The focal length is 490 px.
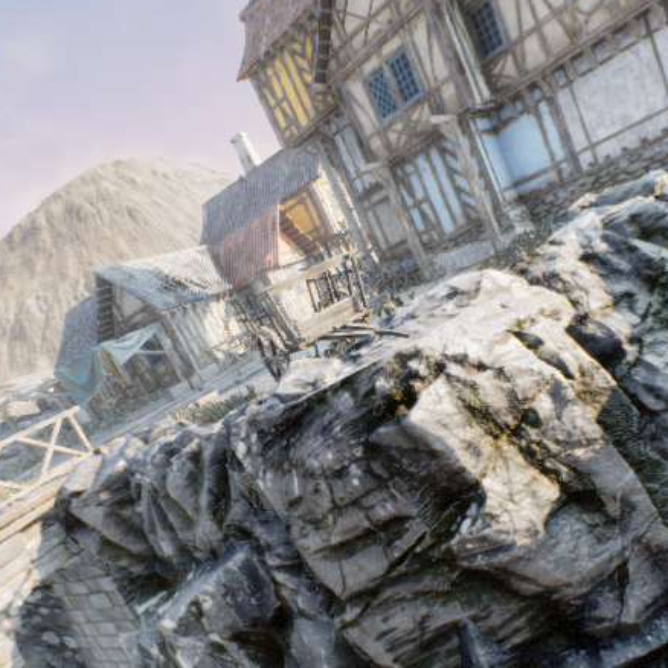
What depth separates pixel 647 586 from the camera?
567 cm

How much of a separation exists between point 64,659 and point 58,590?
210cm

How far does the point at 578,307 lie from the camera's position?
6564mm

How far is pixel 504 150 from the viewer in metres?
15.5

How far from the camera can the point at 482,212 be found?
14416mm

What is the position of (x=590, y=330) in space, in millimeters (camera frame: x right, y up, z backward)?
(3360, 26, -6304)

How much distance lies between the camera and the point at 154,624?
8.29 metres

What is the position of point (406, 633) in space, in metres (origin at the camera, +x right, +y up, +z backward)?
(0.94, -3.89, -5.97)

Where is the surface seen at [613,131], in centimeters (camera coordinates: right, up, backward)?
(760, 540, -1354)

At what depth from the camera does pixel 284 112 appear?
19757 millimetres

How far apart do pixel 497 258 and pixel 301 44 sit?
12476 mm

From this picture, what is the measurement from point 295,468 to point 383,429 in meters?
1.38

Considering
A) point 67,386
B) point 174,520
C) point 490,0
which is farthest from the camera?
point 67,386

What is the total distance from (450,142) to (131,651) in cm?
1498

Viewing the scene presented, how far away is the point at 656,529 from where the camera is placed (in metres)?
5.65

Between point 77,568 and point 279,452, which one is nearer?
point 279,452

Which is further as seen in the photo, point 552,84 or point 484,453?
point 552,84

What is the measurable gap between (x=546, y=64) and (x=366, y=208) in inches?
314

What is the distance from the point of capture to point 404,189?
53.6 ft

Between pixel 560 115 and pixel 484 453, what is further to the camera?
pixel 560 115

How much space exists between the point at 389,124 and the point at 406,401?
485 inches

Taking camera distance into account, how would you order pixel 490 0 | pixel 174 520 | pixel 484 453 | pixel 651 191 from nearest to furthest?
pixel 484 453, pixel 174 520, pixel 651 191, pixel 490 0

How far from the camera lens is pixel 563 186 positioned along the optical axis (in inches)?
576
